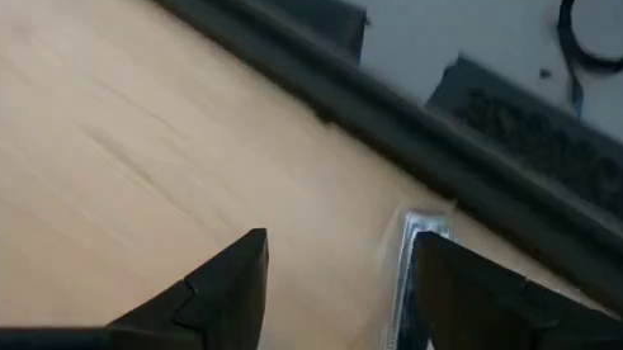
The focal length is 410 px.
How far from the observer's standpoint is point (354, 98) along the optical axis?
6.74 inches

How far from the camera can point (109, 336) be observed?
3.5 centimetres

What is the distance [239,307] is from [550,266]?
0.413 feet

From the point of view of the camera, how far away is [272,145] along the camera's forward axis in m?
0.17

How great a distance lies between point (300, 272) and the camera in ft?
0.52

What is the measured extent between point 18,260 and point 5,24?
12.3 centimetres

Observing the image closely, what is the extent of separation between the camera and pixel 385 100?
172mm

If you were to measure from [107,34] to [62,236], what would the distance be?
99 mm

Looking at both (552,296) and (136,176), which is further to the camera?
(136,176)

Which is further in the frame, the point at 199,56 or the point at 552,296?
the point at 199,56

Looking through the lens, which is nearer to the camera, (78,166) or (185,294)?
(185,294)

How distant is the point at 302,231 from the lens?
163 mm

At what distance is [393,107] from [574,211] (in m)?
0.08

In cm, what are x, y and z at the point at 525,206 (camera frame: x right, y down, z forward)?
(8.1, 1.2, 15.7)

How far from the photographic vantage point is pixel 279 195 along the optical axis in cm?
16.8

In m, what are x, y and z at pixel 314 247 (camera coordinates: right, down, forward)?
(0.001, 0.029, 0.161)

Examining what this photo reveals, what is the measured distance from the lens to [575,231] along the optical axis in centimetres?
15.4

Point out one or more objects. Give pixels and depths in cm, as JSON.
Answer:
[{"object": "black frame rail", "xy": [399, 135], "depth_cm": 16.4}]
